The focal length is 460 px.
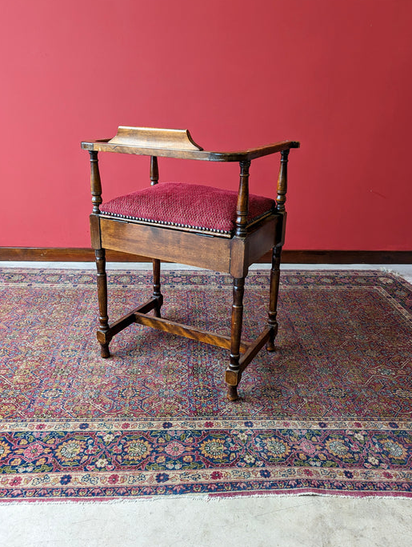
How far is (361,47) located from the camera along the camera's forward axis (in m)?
2.94

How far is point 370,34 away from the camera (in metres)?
2.92

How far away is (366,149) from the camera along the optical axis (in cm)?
314

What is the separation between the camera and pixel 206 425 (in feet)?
5.69

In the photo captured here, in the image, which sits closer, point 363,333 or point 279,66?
point 363,333

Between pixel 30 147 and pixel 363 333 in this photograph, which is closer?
pixel 363 333

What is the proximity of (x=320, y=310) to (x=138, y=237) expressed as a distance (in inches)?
50.5

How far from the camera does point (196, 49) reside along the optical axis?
2.92 meters

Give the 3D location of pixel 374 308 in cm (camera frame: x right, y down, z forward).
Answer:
(99, 20, 272)

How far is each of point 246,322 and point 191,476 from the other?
1.11m

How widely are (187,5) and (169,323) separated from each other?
80.0 inches

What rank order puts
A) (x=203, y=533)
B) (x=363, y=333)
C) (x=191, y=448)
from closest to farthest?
(x=203, y=533) < (x=191, y=448) < (x=363, y=333)

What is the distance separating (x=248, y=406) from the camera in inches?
73.0

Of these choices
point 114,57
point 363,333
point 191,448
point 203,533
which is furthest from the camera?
point 114,57

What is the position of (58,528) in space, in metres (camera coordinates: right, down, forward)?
(-0.43, 0.74, 1.33)

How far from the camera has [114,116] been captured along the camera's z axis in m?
3.05

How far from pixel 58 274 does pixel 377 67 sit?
2528 millimetres

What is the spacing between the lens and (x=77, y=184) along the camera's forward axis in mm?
3178

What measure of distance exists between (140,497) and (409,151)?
2.83m

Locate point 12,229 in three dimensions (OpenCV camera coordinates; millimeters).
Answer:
(-1406, -323, 3269)

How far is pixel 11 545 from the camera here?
1.28 m

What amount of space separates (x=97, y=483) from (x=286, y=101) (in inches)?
100

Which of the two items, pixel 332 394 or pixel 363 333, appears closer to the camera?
pixel 332 394
